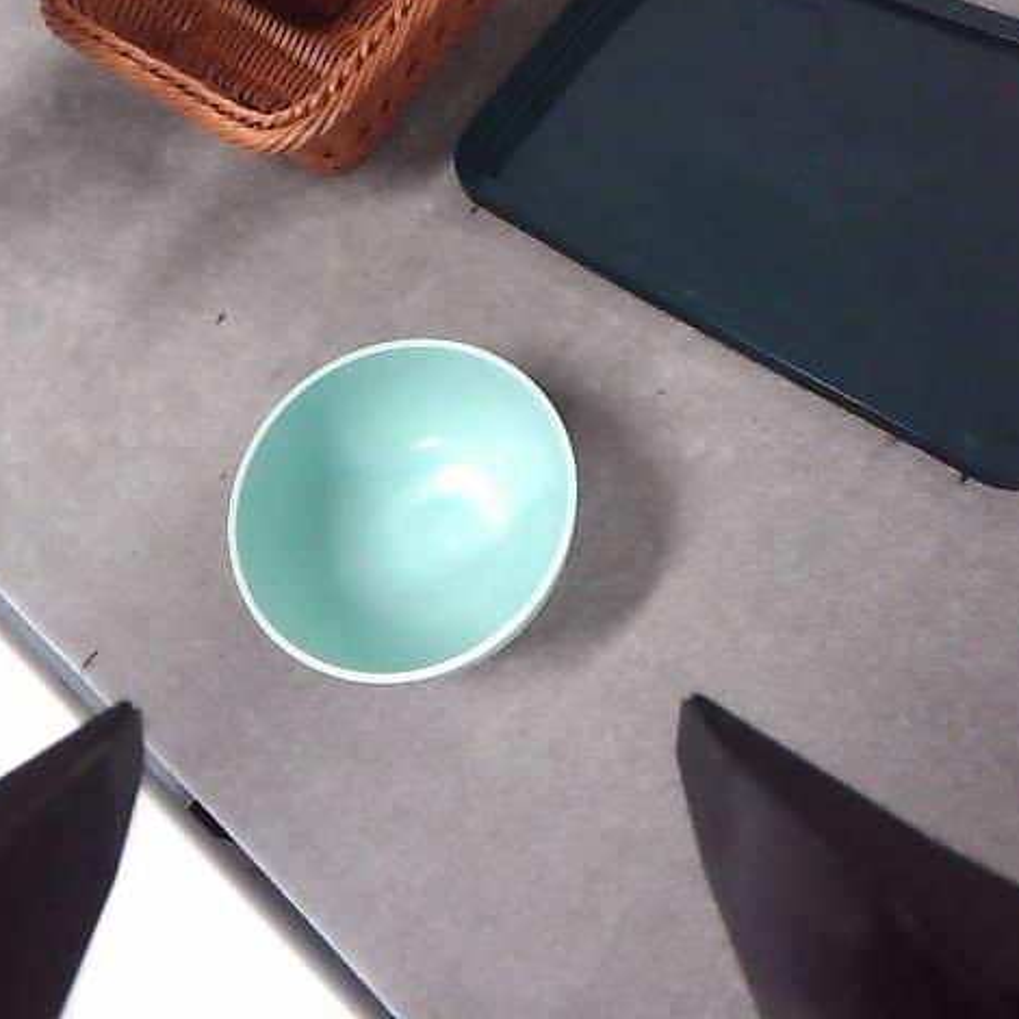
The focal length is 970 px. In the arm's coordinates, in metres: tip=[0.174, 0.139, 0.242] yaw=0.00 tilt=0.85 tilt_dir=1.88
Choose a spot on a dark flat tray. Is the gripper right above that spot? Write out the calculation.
Dark flat tray: at (805, 196)
Going straight down, the gripper lands at: (632, 860)
Offset right in the picture: about 0.086 m
Offset up in the picture: about 0.233 m
Picture right, in the arm's axes = (cos(yaw), sin(yaw)) = (cos(0.00), sin(0.00)) = (1.000, 0.000)
Picture up, in the arm's axes = (-sin(yaw), cos(yaw)) = (0.000, 1.000)
Move = offset right * picture right + offset up * picture up = 0.086 * (1.000, 0.000) + 0.233 * (0.000, 1.000) = (0.086, 0.233) m
Goal = tip + move = (0.174, 0.139) + (0.086, 0.233) = (0.260, 0.372) m
Distance to move = sqrt(0.086^2 + 0.233^2) = 0.248 m
Lined up (within 0.02 m)? 0.248 >= 0.02, so no
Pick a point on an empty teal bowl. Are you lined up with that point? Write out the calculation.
Empty teal bowl: at (404, 510)
Going straight down, the gripper lands at: (632, 860)
Offset right in the picture: about -0.076 m
Offset up in the picture: about 0.128 m
Picture right, in the arm's axes = (cos(yaw), sin(yaw)) = (cos(0.00), sin(0.00)) = (1.000, 0.000)
Picture up, in the arm's axes = (-sin(yaw), cos(yaw)) = (0.000, 1.000)
Move = offset right * picture right + offset up * picture up = -0.076 * (1.000, 0.000) + 0.128 * (0.000, 1.000) = (-0.076, 0.128) m
Goal = tip + move = (0.174, 0.139) + (-0.076, 0.128) = (0.098, 0.267) m
Distance to move = sqrt((-0.076)^2 + 0.128^2) = 0.149 m
Lined up (within 0.02 m)? 0.149 >= 0.02, so no
